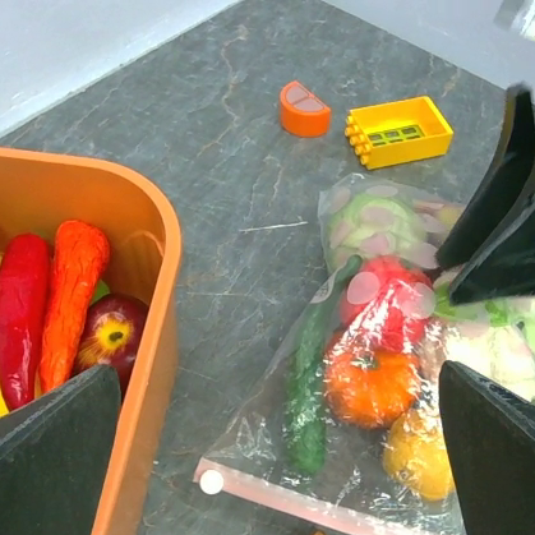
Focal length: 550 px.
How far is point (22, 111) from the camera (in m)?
0.633
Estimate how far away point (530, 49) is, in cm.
68.5
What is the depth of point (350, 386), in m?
0.388
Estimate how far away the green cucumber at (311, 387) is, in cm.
39.9
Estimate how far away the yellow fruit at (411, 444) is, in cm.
36.0
